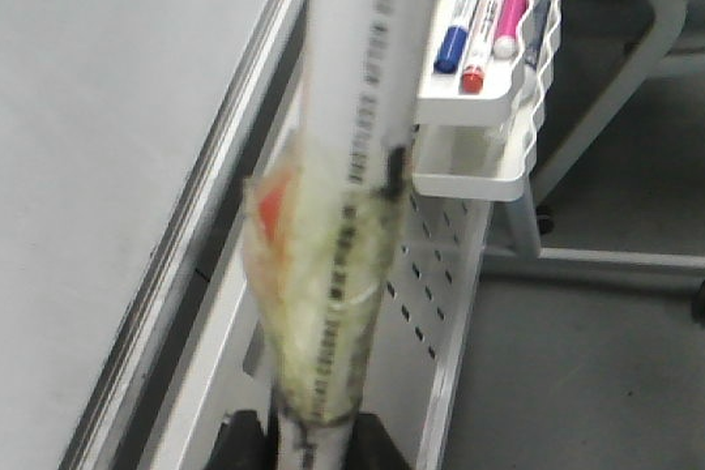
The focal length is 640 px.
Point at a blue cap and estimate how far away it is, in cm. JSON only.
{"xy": [453, 45], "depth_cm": 43.2}
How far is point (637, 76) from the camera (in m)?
0.747
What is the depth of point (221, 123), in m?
0.265
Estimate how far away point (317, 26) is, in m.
0.074
